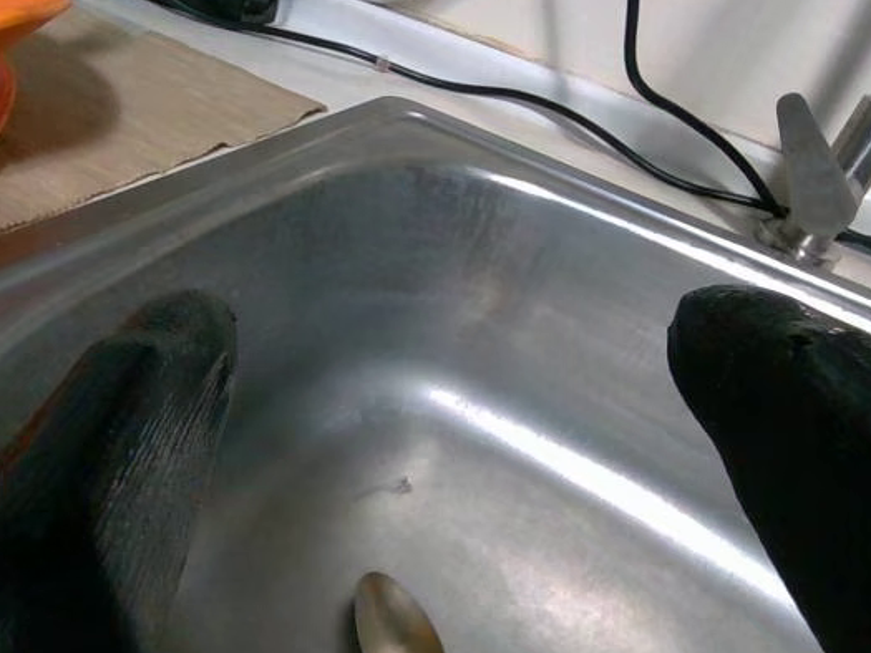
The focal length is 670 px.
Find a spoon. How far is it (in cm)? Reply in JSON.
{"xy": [395, 630], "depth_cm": 32.5}
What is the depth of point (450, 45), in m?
0.490
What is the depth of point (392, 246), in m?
0.396
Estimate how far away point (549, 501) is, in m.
0.426
